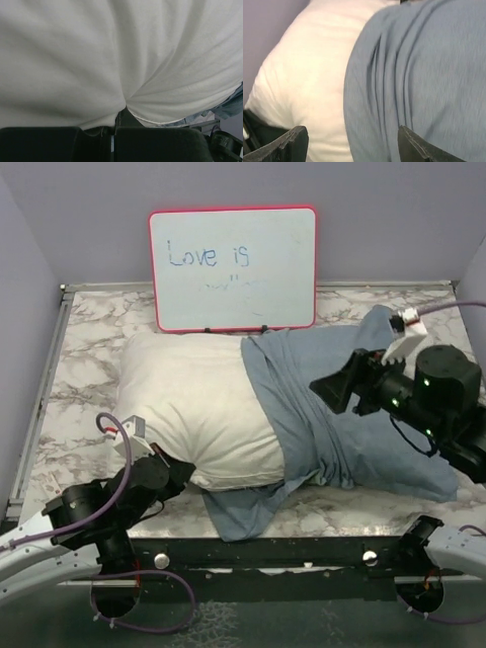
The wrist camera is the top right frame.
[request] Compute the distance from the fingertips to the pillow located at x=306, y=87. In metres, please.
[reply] 0.214 metres
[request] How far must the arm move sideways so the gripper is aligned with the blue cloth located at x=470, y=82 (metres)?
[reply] Right: 0.123 metres
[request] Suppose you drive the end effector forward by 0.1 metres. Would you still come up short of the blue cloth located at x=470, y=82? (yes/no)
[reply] No
